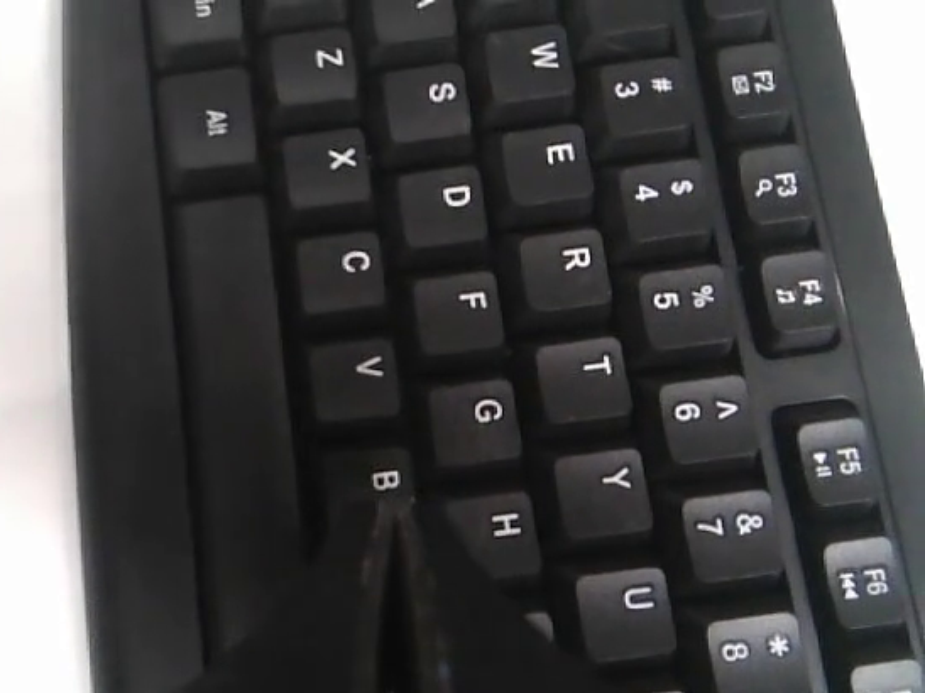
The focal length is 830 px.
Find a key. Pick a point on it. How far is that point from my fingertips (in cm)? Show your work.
Where the fingertips would meet: pixel (393, 605), depth ≈ 12.0 cm
Key: pixel (205, 109), depth ≈ 14.6 cm
Forward = object depth - fingertip depth = 14.6 - 12.0 = 2.6 cm
Right of the fingertips ≈ -3.3 cm
Down from the fingertips ≈ -8.0 cm
Distance = √(forward² + right² + down²) = √(2.6² + (-3.3)² + (-8.0)²) = 9.0 cm
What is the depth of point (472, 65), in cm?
14.7
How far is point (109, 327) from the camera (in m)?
0.144
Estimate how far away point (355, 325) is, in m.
0.140
